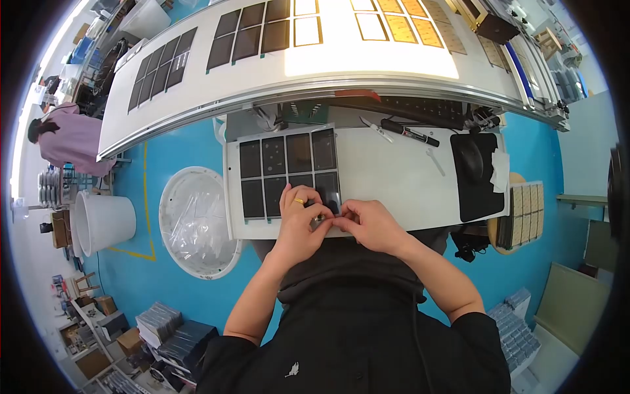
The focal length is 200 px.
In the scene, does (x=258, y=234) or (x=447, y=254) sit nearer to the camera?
(x=258, y=234)

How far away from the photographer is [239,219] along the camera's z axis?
44.4cm

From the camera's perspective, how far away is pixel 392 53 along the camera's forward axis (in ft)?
0.85

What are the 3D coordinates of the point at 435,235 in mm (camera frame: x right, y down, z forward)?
(300, 106, 455)

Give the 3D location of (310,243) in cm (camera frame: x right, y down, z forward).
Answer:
(-1.6, 9.0, 37.0)

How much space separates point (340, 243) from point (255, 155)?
31.4cm

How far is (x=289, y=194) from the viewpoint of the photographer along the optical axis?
400 millimetres

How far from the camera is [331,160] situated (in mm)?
409

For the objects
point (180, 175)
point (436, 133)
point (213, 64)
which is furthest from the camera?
point (180, 175)

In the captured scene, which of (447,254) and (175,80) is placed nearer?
(175,80)

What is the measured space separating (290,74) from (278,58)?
0.137 feet

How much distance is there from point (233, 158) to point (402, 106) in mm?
406

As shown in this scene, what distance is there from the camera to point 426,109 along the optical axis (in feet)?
1.28

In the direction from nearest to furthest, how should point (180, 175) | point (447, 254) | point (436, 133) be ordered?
point (436, 133)
point (180, 175)
point (447, 254)

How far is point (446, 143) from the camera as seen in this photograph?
0.41 metres

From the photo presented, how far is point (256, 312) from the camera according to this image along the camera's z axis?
14.04 inches

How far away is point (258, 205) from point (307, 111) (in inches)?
9.29

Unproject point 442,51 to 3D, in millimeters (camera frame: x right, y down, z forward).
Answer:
(228, -267, 251)

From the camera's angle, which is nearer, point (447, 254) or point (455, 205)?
point (455, 205)

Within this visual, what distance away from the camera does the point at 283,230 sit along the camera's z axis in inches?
14.63

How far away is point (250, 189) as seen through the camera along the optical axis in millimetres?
438

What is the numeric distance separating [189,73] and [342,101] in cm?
33.7

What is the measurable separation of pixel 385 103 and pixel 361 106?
5.4cm
